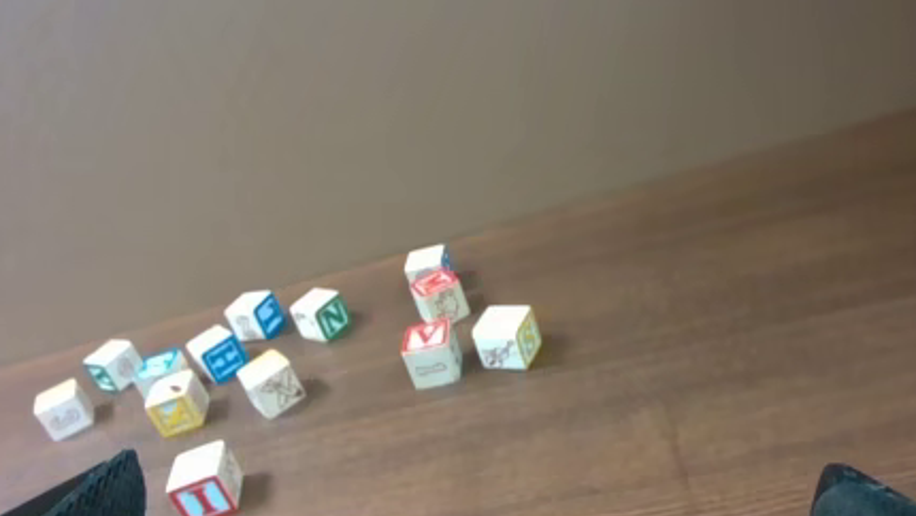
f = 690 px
Tell me the gap between the fingertips and the yellow-faced cube at pixel (x=177, y=397). Reply in plain English.
Answer:
Around 17.3 inches to the yellow-faced cube at pixel (x=177, y=397).
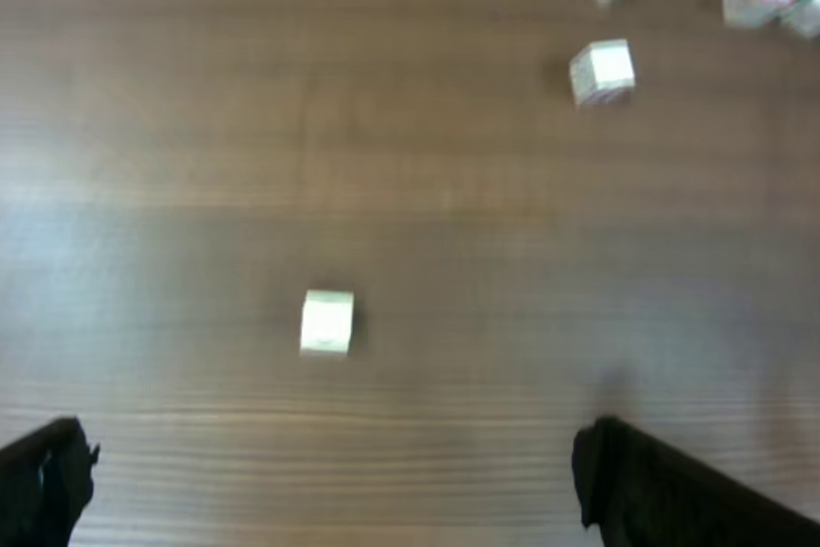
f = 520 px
Tell me the gap between the fingertips and the pale wooden cube at pixel (x=601, y=65). Reply in plain English.
Answer:
Around 14.9 inches to the pale wooden cube at pixel (x=601, y=65).
